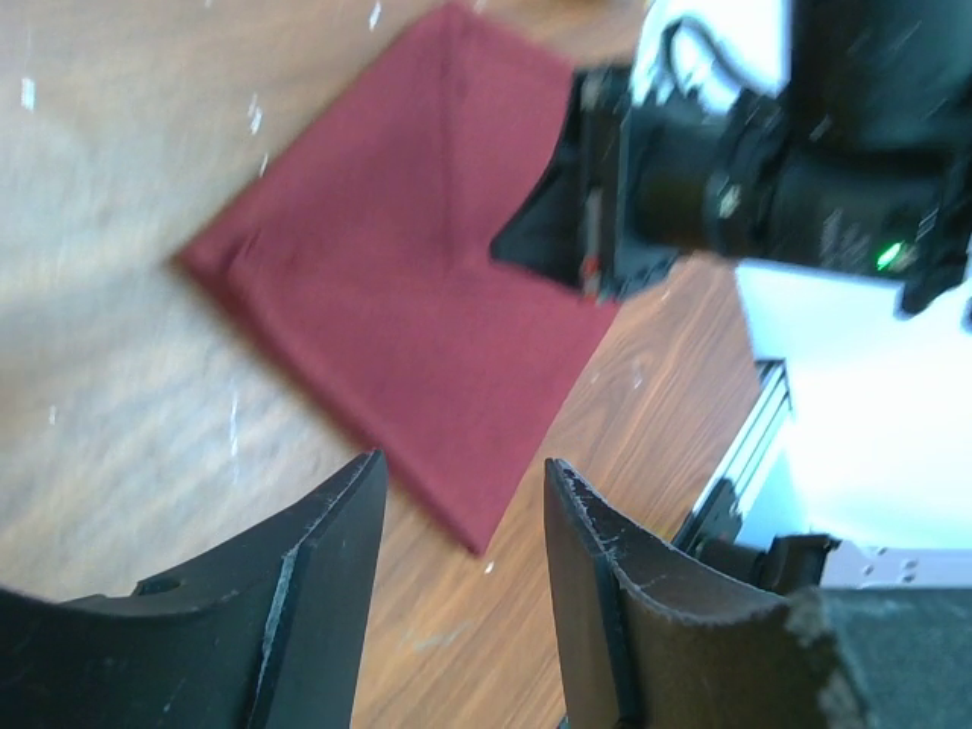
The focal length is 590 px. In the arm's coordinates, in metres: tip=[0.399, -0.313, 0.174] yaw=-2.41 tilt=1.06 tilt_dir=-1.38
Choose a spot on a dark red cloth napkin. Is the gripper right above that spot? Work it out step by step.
Dark red cloth napkin: pixel (350, 258)
Spot straight below the gripper: (229, 423)
Gap right in the image ~ 0.056 m
Gap up in the image ~ 0.080 m
Image right, in the arm's axes = (cos(yaw), sin(yaw)) = (cos(-2.41), sin(-2.41)) = (-0.744, -0.668)
Image up, in the arm's axes = (-sin(yaw), cos(yaw)) = (0.668, -0.744)
Move = gap right * image right + gap up * image up = 0.056 * (-0.744, -0.668) + 0.080 * (0.668, -0.744) = (0.012, -0.097) m
Target = tip + move = (0.399, -0.313) + (0.012, -0.097) = (0.411, -0.410) m
Length of the move = sqrt(0.012**2 + (-0.097)**2) = 0.098 m
Lined up (within 0.02 m)? 0.098 >= 0.02, so no
